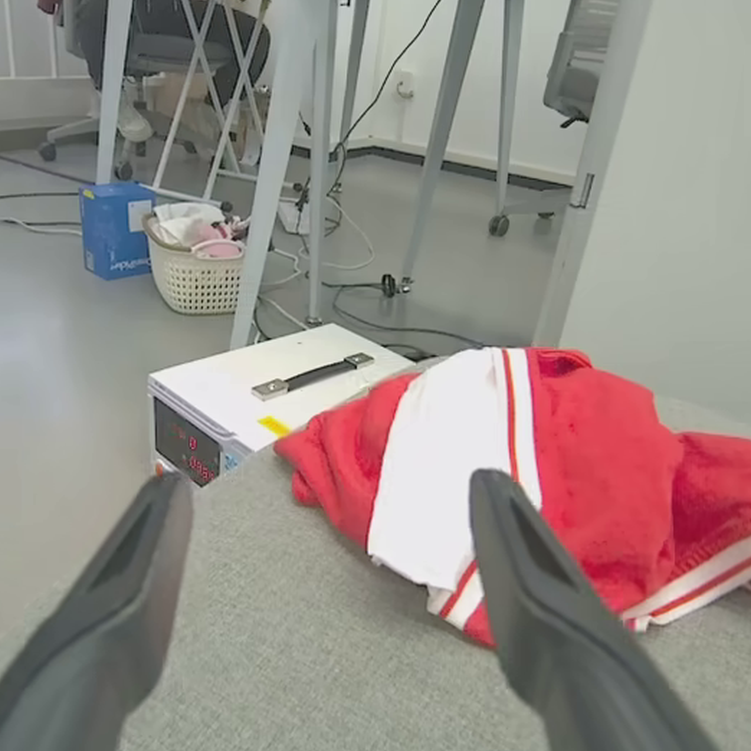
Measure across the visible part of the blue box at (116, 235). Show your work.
Real span: about 21.5 cm
Edges: (116, 183), (116, 278)
Span in the image = 278 - 183 = 95 px
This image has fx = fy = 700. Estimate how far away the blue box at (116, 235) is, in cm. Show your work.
Distance = focal length * real span / span in the image = 700 * 21.5 / 95 = 158.4 cm
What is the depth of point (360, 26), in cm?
231.6
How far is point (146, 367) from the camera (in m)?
1.334
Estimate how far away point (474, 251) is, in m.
2.142
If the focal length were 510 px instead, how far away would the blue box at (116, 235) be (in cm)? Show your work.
Distance = focal length * real span / span in the image = 510 * 21.5 / 95 = 115.4 cm
